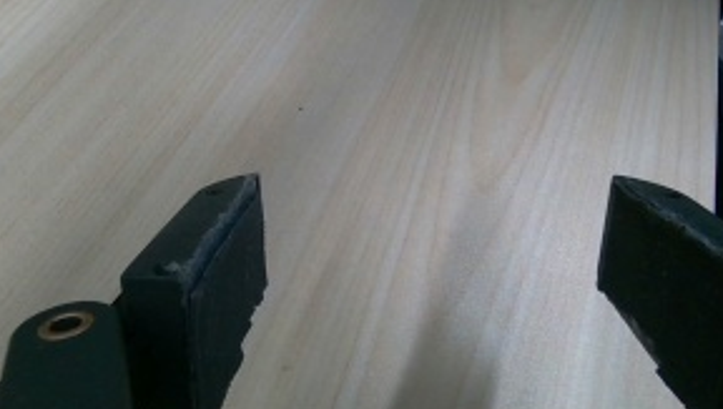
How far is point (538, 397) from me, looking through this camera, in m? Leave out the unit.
0.13
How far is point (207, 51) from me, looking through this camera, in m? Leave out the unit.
0.16
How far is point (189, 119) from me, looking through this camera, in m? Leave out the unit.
0.15
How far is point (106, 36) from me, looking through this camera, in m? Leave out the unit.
0.16
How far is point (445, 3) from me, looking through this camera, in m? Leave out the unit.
0.18
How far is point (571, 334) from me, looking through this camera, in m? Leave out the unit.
0.14
